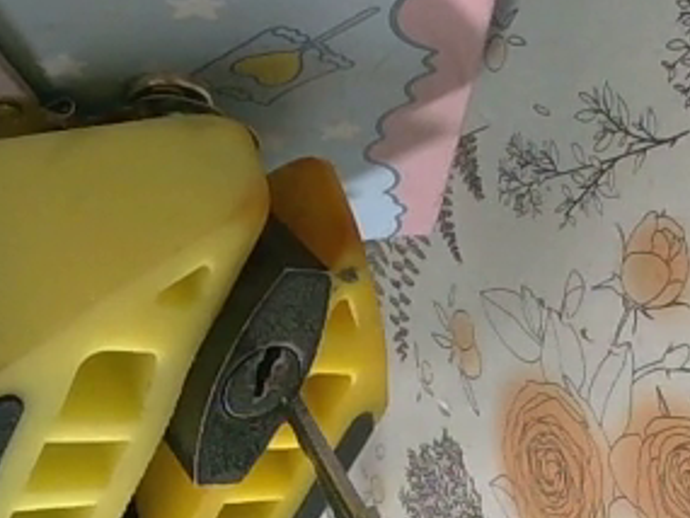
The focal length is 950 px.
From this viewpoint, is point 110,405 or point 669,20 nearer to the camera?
point 110,405

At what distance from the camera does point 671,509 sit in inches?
6.47

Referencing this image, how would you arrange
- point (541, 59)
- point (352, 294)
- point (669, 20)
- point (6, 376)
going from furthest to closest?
point (541, 59) > point (669, 20) > point (352, 294) > point (6, 376)

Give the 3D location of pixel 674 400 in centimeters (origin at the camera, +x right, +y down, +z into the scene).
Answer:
(5.8, 2.5, 16.1)

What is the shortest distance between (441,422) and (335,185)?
141 mm

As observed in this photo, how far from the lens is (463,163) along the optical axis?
0.728ft

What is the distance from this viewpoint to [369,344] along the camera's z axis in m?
0.126

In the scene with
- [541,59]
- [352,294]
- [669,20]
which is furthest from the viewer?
[541,59]

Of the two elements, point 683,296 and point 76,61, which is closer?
point 76,61

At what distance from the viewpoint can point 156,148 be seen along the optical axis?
0.356ft

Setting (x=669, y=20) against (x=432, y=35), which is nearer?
(x=432, y=35)

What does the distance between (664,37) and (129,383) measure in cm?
10.5

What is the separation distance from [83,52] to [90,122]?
15 millimetres

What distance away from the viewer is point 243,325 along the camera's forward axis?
0.353 feet

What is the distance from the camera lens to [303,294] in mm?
110

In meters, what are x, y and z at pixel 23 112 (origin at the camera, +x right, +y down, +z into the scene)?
(-0.039, -0.018, 0.119)

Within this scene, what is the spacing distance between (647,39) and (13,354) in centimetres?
11.6

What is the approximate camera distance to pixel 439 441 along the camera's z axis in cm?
24.8

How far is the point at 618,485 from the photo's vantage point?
7.01 inches

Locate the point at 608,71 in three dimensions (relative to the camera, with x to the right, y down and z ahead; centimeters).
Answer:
(4.8, -3.4, 17.1)

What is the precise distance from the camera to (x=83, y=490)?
112 millimetres
